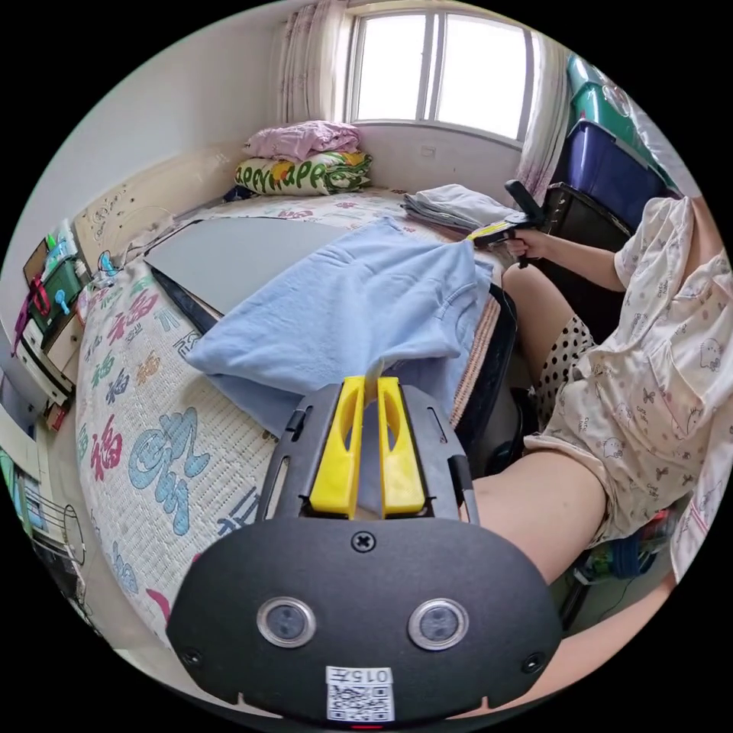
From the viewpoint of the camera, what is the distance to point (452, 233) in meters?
1.02

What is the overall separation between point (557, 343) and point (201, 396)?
1050 millimetres

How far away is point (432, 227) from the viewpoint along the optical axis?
109.0 centimetres

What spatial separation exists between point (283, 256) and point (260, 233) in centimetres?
41.8

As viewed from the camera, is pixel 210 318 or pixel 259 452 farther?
pixel 210 318

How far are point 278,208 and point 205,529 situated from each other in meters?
2.01

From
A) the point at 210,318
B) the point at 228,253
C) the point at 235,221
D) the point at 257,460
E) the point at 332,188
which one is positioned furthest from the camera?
the point at 332,188

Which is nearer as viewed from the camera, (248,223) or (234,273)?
(234,273)

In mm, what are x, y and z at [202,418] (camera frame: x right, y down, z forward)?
(-365, 96, 382)

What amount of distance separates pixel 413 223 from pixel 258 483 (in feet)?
4.89

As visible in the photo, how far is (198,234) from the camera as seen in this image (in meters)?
1.06

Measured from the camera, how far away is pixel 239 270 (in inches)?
27.14

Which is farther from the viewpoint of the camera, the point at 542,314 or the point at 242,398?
the point at 542,314

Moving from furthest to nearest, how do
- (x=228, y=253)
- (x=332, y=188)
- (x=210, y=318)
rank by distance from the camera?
(x=332, y=188), (x=228, y=253), (x=210, y=318)

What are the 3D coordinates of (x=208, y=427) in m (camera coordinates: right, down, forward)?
(-0.340, 0.112, 0.370)

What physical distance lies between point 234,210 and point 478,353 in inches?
96.72

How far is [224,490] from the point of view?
301 mm

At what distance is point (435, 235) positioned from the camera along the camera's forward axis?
3.387ft

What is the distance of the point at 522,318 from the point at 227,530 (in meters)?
1.07

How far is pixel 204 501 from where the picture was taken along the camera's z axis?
28.2cm

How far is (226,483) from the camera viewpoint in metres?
0.31

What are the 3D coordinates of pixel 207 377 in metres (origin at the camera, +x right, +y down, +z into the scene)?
(-0.394, 0.008, 0.436)

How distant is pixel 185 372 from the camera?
0.44 m
